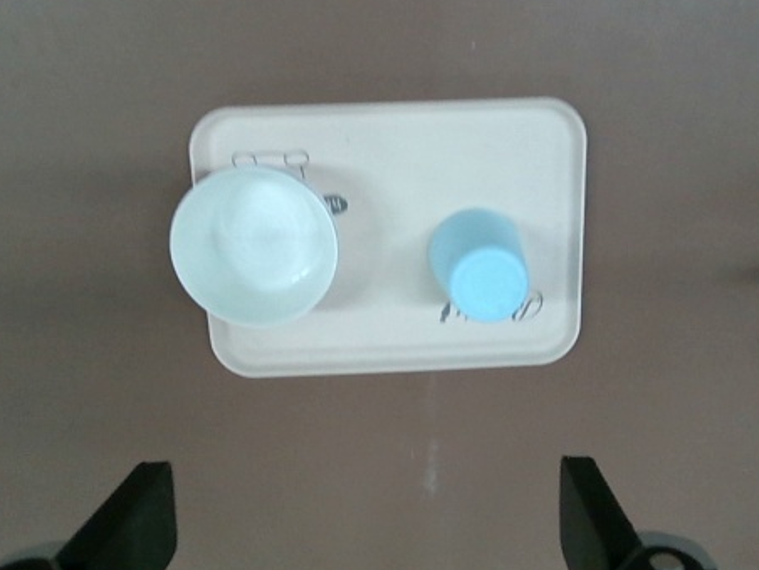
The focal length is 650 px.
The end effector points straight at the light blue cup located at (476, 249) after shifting 0.054 m right and 0.020 m up.
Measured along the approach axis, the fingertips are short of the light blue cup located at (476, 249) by 0.285 m.
